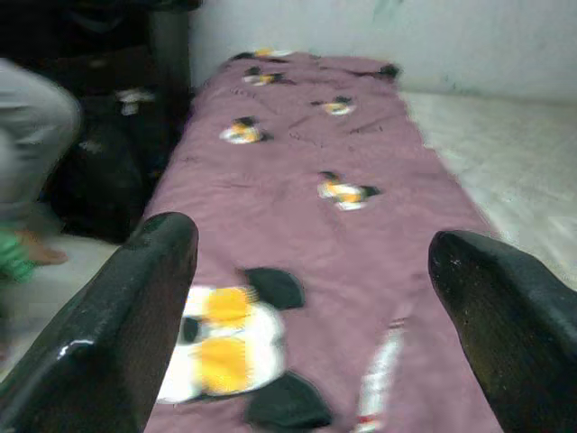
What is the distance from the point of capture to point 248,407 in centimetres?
37.5

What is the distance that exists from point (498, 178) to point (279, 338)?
2.375 feet

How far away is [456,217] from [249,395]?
50.4 cm

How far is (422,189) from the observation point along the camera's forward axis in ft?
2.514

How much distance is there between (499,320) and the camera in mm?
72

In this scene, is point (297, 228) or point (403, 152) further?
point (403, 152)

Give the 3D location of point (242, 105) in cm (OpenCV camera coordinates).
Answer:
(-13.2, -31.3, 103.5)

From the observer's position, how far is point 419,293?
17.76 inches

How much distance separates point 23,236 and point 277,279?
2.607 feet

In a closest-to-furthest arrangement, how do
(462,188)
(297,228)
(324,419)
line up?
(324,419), (297,228), (462,188)

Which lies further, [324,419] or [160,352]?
[324,419]

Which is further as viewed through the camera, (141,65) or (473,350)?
(141,65)

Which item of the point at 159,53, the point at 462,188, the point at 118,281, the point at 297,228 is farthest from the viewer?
the point at 159,53

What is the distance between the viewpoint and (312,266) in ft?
1.824

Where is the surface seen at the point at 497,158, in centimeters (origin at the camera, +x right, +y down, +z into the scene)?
(55.6, -15.7, 98.4)

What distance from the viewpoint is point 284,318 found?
1.550ft

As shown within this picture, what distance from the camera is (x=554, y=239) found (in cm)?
70.4

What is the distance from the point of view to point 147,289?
0.219 feet

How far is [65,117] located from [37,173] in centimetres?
15.7

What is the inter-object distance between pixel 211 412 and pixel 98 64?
979mm

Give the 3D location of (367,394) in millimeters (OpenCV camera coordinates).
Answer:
(74, 171, 353)

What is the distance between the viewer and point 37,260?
3.330 feet

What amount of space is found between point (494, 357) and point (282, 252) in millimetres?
508
